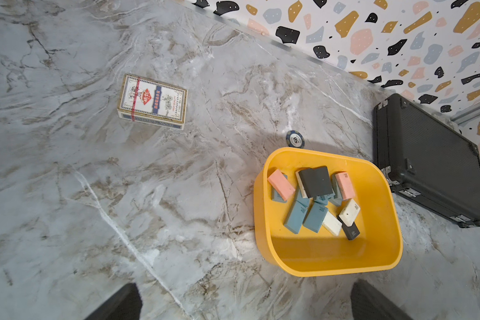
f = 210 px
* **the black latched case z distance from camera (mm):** 446
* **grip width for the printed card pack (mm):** 62
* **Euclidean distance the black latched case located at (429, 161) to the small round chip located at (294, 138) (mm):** 296
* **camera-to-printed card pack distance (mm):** 306
